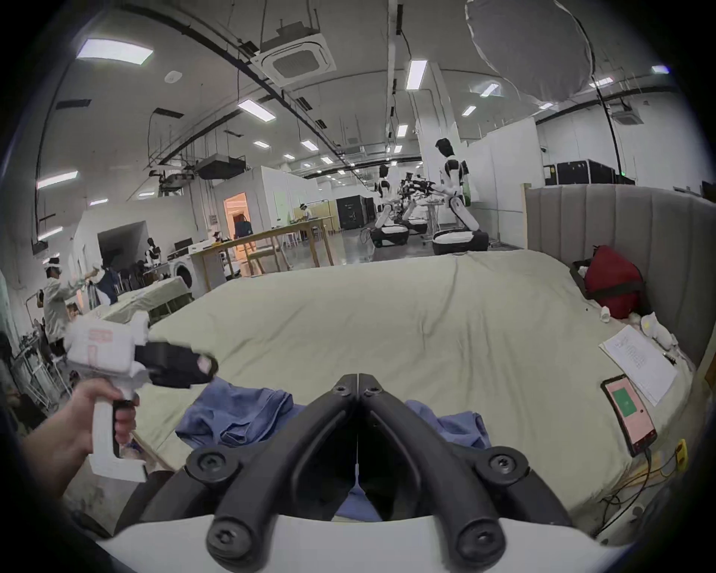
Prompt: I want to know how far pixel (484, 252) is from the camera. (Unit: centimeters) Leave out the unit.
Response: 100.4

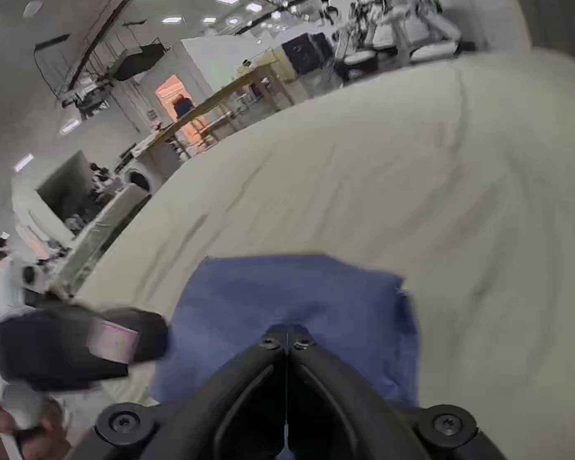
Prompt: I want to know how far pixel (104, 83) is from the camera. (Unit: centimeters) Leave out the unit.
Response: 471.5

